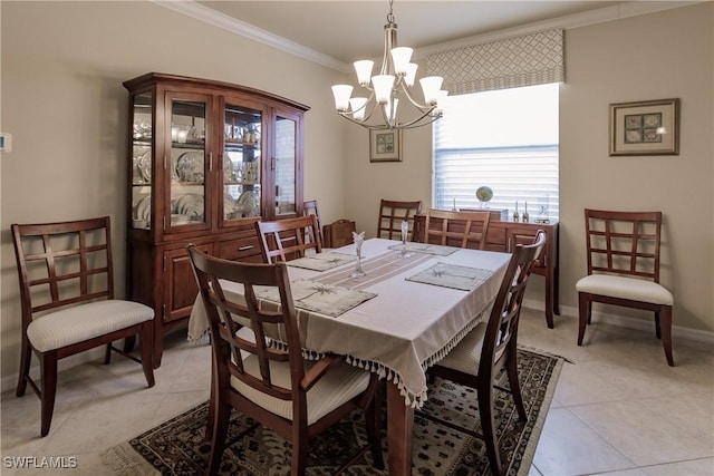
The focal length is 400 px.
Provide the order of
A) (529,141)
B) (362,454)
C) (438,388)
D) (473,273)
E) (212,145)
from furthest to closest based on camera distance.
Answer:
(529,141)
(212,145)
(438,388)
(473,273)
(362,454)

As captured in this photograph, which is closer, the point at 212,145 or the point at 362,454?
the point at 362,454

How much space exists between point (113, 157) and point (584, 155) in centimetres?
371

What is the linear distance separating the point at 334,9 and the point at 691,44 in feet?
8.88

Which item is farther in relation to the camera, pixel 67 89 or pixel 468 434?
pixel 67 89

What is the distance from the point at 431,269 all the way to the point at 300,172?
1.96 metres

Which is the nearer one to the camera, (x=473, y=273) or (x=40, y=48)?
(x=473, y=273)

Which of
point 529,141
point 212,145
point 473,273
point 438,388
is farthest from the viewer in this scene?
point 529,141

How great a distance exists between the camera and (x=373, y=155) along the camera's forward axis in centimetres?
462

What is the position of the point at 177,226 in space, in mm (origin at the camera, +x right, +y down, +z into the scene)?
(-1210, -75, 2672)

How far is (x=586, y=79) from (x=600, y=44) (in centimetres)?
29

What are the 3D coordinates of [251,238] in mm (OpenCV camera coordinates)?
(-843, 0, 3162)

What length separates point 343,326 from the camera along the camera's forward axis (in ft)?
4.42

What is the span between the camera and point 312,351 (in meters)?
1.45

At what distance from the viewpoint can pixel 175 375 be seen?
2.49m

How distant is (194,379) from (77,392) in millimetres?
630

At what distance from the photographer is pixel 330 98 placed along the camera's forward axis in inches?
180

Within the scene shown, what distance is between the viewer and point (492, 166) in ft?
12.9

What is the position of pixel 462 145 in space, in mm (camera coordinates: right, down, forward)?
(1090, -957, 4086)

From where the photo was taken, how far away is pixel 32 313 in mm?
2293

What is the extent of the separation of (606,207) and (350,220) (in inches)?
106

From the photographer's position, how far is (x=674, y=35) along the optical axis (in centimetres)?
299

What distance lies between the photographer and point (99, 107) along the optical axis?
2.64 meters
